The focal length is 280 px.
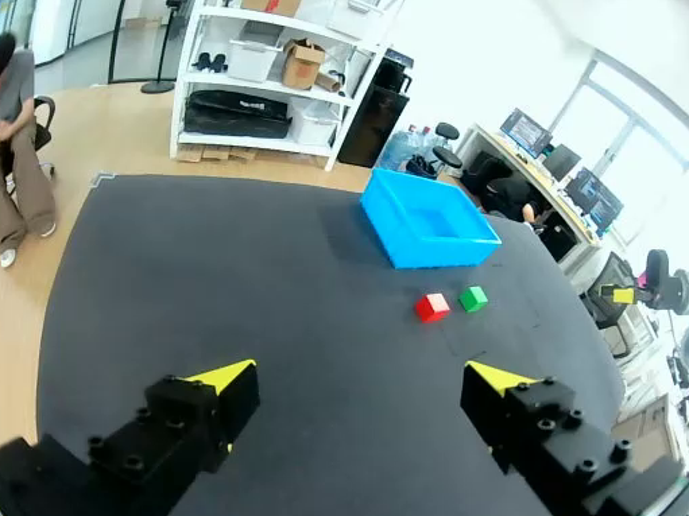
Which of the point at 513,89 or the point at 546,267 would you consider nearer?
the point at 546,267

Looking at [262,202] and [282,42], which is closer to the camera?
[262,202]

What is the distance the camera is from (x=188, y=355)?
0.728 feet

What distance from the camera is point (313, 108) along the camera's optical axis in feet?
6.002

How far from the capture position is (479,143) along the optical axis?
102.61 inches

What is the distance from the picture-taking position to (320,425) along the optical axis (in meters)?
0.227

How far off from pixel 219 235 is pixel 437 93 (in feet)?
7.990

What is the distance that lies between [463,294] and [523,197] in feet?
6.831

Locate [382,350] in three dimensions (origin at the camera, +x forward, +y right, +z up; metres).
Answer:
(0.310, 0.042, -0.106)

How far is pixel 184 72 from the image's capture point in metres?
1.124

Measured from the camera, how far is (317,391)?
0.820 ft

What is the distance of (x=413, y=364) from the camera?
312 mm

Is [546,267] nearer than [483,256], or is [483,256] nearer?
[483,256]

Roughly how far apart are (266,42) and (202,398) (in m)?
1.663

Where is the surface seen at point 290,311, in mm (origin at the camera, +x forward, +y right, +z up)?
(302, -59, -58)

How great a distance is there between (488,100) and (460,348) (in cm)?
282.7

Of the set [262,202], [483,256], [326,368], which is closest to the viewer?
[326,368]

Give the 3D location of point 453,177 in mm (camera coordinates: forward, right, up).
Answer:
(2970, 1232, 927)

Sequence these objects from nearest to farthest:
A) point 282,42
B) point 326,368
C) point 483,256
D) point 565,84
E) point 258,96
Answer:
1. point 326,368
2. point 483,256
3. point 282,42
4. point 258,96
5. point 565,84

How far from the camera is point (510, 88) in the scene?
7.077 ft

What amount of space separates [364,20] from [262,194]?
1448 mm

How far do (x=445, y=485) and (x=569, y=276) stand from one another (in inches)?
117.90

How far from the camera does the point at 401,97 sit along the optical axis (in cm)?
181.8
